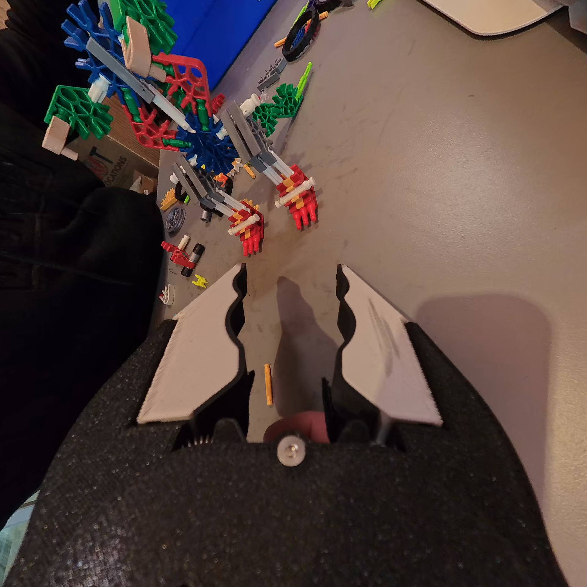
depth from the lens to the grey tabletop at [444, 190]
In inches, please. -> 5.1
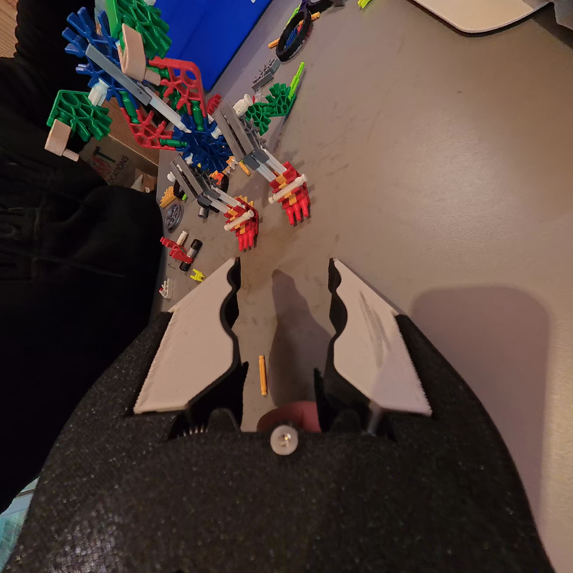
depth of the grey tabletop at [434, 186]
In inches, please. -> 5.1
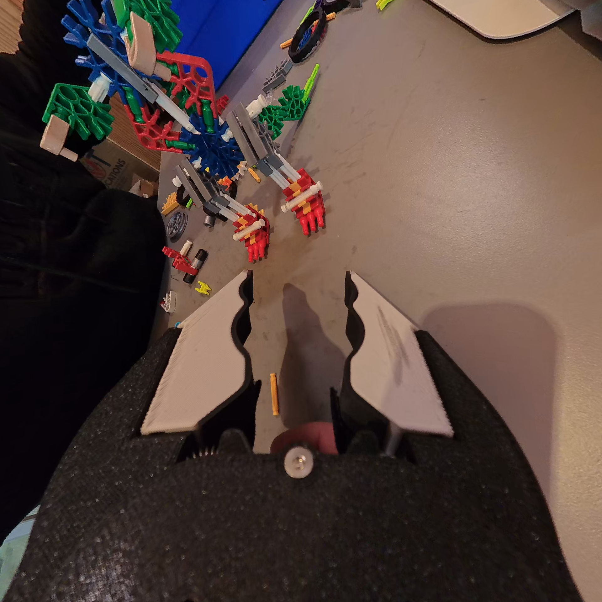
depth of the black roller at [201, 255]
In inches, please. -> 10.1
